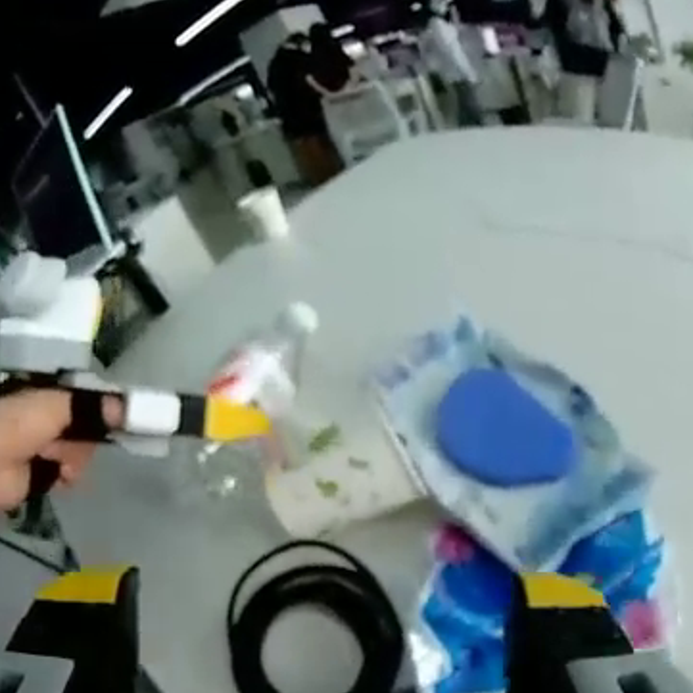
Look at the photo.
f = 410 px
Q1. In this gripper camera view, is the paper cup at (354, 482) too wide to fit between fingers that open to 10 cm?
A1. no

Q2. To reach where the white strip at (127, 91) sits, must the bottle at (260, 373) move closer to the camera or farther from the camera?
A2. farther

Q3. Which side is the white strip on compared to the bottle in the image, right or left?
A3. left

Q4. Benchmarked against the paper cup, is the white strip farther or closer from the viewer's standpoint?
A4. farther

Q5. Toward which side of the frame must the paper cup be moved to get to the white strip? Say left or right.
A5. left

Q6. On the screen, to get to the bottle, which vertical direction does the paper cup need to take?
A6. up

